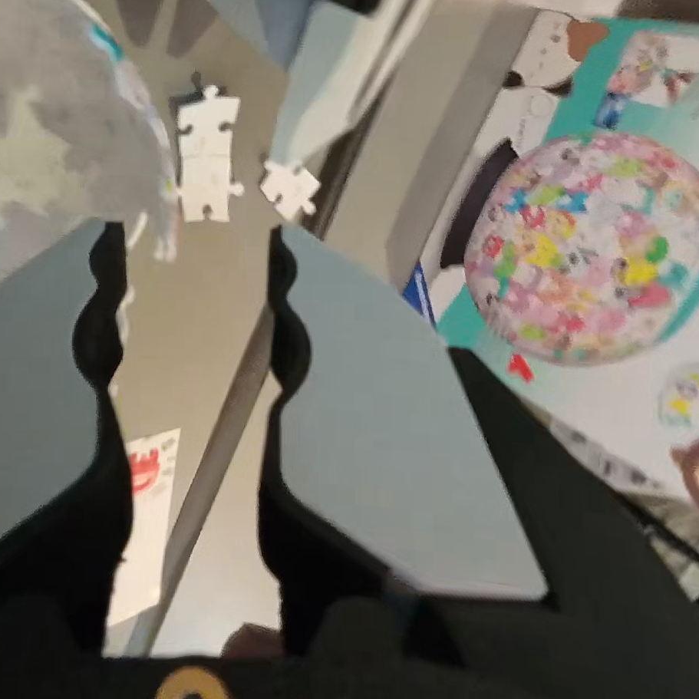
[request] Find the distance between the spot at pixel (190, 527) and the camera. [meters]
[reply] 0.394 meters
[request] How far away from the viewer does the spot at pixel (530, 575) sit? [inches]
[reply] 2.9 inches
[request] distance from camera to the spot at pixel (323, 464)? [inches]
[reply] 3.1 inches
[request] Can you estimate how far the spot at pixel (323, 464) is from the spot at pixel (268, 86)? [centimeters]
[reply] 23.0 centimeters
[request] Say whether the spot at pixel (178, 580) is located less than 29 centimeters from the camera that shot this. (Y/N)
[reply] N
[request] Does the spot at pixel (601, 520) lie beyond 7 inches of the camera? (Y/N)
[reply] N
